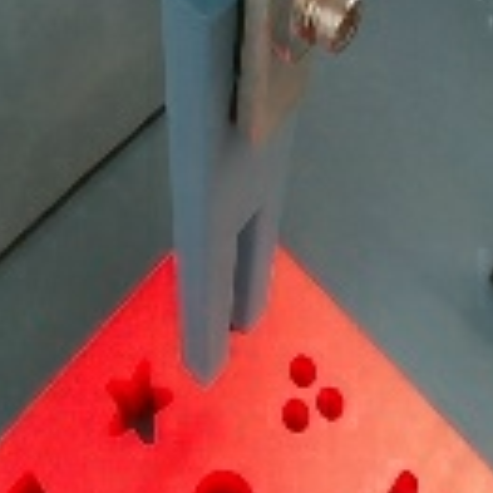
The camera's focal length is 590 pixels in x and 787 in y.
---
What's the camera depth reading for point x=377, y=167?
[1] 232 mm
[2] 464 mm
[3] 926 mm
[2] 464 mm

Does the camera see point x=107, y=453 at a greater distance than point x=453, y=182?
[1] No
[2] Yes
[1] No

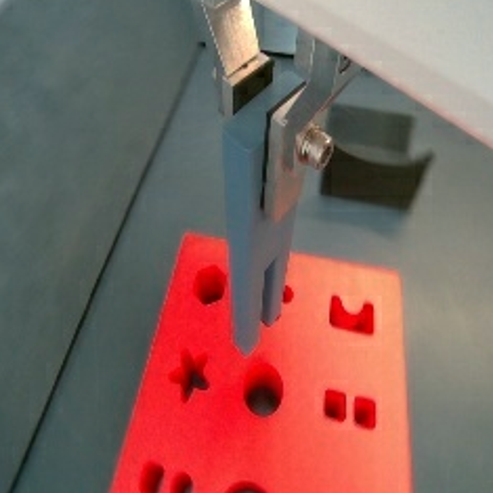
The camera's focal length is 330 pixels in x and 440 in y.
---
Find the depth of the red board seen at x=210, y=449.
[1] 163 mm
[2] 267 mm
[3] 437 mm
[2] 267 mm

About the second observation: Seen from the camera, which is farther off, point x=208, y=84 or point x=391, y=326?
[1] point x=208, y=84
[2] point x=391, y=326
[1] point x=208, y=84

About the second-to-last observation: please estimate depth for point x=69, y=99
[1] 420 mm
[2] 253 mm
[1] 420 mm

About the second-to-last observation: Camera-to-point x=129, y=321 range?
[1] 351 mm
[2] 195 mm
[1] 351 mm

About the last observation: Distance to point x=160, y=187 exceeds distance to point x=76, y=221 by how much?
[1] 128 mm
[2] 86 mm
[2] 86 mm

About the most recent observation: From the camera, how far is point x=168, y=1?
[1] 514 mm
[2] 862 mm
[1] 514 mm

